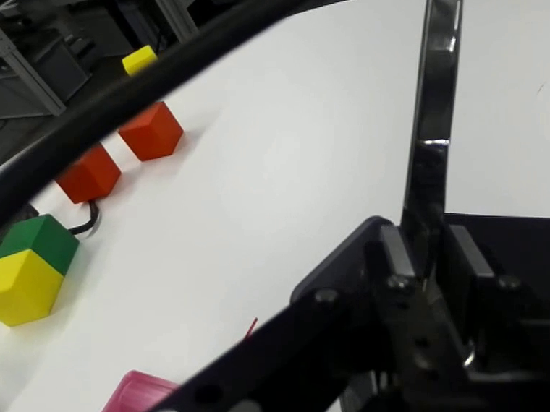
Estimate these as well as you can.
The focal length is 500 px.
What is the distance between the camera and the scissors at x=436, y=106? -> About 15.4 cm
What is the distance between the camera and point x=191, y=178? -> About 57.7 cm
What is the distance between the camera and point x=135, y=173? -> About 63.7 cm
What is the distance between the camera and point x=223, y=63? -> About 76.2 cm
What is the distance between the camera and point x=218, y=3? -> About 283.1 cm
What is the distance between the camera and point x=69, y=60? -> About 298.6 cm
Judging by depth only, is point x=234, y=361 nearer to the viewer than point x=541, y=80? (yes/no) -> Yes
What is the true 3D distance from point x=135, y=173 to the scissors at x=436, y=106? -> About 53.2 cm
